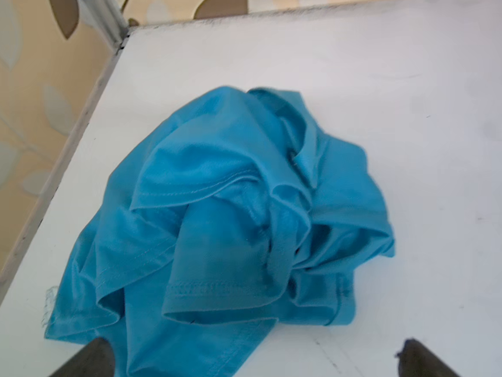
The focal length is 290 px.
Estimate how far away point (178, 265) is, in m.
0.185
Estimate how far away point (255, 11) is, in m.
0.464
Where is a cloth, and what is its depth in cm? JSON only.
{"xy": [233, 229], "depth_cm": 19.5}
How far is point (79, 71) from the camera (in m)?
0.444
